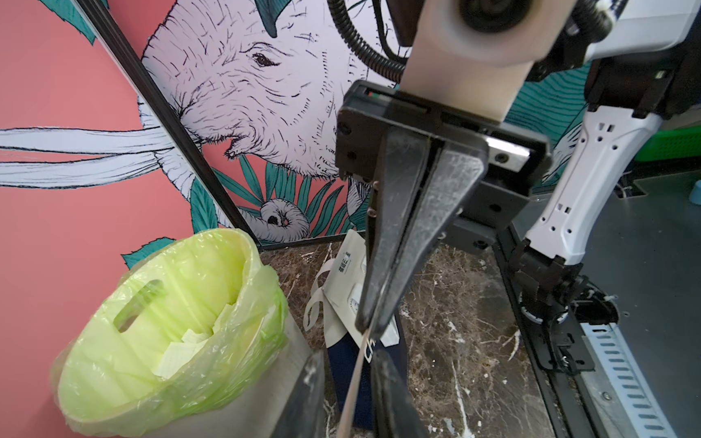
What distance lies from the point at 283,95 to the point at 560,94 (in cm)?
59.3

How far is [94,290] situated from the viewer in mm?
533

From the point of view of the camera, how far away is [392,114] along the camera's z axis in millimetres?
127

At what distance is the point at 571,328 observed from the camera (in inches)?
18.20

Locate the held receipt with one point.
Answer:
(351, 395)

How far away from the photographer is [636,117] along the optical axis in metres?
0.325

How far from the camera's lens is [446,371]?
48.4 centimetres

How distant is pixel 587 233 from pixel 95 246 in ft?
2.817

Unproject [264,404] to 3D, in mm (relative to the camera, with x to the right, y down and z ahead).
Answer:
(-120, 239, 386)

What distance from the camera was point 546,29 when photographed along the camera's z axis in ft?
0.241

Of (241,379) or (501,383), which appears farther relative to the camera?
(501,383)

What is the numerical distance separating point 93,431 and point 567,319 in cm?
64.8

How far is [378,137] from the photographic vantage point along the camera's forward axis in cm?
13.4

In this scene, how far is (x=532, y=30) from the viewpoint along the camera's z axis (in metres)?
0.075

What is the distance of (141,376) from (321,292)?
13.31 inches

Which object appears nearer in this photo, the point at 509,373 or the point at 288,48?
the point at 509,373

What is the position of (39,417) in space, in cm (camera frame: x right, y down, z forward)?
(-50.4, 30.1, 44.1)

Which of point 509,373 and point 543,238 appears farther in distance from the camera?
point 509,373
